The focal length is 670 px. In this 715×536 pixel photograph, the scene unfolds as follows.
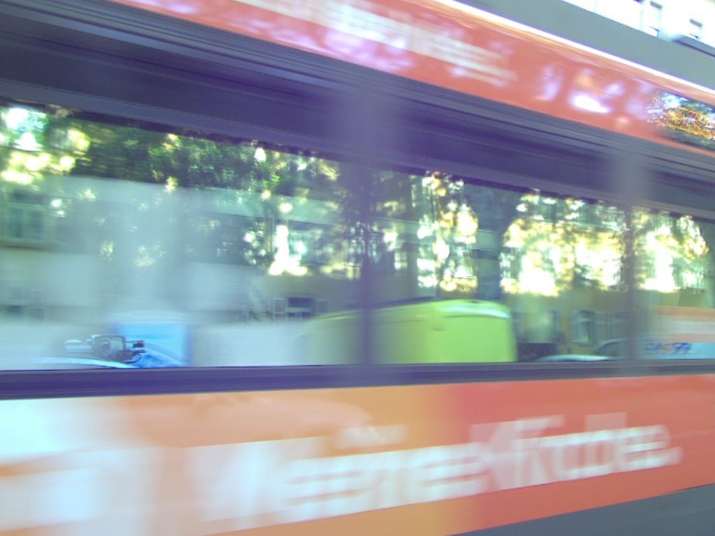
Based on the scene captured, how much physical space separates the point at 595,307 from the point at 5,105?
13.2 ft

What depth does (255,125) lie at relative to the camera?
8.15 ft

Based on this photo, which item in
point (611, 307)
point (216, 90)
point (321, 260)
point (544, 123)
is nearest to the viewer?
point (216, 90)

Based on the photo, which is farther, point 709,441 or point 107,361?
point 709,441

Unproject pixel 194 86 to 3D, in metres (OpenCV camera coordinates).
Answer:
(-0.60, -0.64, 2.46)

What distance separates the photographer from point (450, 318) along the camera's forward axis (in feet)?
11.3

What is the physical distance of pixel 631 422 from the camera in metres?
3.81

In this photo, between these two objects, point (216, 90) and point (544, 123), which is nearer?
point (216, 90)

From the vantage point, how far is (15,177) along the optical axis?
2.06 metres

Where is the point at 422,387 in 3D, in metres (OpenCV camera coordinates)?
(0.28, 0.50, 2.93)

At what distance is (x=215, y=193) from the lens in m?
2.44

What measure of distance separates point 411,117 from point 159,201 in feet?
4.14

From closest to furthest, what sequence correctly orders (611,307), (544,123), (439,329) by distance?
(439,329) → (544,123) → (611,307)

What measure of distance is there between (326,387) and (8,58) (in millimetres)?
1560

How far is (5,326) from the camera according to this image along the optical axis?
1.99 m

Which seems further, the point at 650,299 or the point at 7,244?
the point at 650,299

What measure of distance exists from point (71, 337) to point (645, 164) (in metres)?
3.23

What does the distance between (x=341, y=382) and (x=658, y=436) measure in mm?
2223

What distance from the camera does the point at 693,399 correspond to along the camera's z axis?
420cm

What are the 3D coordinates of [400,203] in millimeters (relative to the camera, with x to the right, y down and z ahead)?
(174, -262, 2934)

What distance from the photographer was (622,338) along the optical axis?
12.5ft

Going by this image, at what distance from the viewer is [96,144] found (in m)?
2.13

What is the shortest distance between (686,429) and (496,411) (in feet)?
5.28
